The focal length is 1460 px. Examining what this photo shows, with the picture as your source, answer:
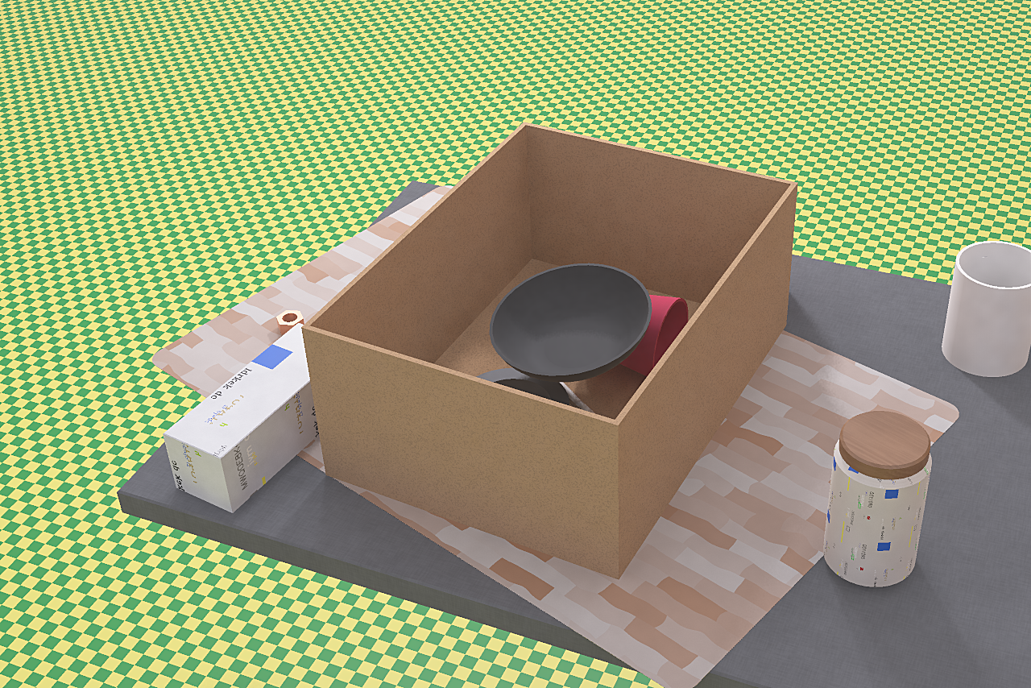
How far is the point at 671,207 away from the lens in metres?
1.483

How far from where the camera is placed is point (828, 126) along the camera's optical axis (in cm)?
318.5

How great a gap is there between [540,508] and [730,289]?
0.857ft

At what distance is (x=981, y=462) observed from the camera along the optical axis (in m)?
1.323

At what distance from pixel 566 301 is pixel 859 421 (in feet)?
1.170

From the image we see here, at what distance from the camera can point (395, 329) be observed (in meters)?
1.385

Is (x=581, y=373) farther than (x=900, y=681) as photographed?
Yes

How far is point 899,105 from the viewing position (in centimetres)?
324.9

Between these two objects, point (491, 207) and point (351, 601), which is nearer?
point (491, 207)

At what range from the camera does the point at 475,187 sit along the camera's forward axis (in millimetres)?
1453

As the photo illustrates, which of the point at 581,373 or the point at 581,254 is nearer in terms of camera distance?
the point at 581,373

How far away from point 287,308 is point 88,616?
803mm

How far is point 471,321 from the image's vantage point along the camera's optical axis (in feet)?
4.997

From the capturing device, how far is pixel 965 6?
11.956 ft

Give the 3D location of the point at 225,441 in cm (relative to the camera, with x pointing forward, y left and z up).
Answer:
(129.1, 25.7, -8.6)

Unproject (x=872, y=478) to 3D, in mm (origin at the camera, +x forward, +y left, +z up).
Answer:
(1137, -279, -105)

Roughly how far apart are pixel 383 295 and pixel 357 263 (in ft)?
0.961

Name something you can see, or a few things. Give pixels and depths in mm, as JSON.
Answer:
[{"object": "box", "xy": [246, 427], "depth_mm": 1305}, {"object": "bowl", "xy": [571, 321], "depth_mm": 1414}]
